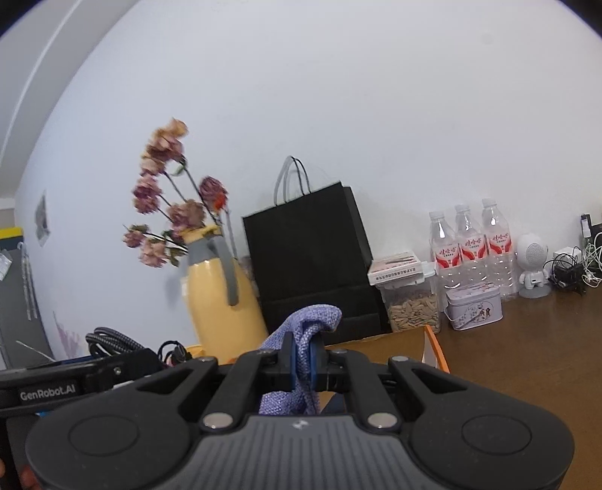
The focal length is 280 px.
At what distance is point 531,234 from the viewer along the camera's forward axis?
445 millimetres

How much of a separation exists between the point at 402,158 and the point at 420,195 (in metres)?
0.092

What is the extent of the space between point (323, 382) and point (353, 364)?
1.3cm

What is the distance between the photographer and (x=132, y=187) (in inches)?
35.00

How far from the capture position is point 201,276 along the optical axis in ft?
1.663

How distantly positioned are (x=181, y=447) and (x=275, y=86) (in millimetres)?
792

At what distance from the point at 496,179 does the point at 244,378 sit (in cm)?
65.9

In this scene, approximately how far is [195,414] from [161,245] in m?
0.621

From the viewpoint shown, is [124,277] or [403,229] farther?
[124,277]

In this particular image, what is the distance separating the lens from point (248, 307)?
525 mm

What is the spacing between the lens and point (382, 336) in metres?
0.388

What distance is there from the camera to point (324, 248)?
554 mm

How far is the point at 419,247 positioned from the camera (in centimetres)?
58.9

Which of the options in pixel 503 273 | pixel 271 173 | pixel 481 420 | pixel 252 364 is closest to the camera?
pixel 481 420

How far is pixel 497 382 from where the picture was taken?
0.889ft

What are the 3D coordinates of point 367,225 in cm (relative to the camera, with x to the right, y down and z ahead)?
(15.1, -10.7, 62.2)

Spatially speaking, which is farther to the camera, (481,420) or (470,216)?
(470,216)

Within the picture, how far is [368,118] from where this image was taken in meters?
0.570

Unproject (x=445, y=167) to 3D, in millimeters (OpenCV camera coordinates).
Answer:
(319, -231, 532)

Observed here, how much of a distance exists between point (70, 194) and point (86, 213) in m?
0.268

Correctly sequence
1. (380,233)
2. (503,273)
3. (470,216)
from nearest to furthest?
(503,273)
(470,216)
(380,233)

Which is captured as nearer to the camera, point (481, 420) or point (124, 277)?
point (481, 420)

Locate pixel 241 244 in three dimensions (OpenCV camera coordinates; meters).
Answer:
(-0.163, -0.074, 0.746)
